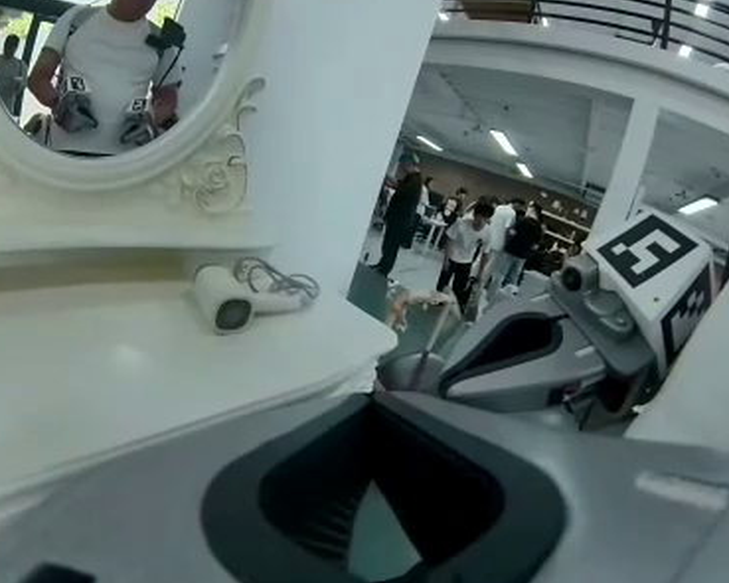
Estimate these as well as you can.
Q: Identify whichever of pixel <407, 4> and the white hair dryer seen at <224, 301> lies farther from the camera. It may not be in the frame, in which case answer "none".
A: Pixel <407, 4>.
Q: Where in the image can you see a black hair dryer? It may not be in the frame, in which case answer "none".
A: none
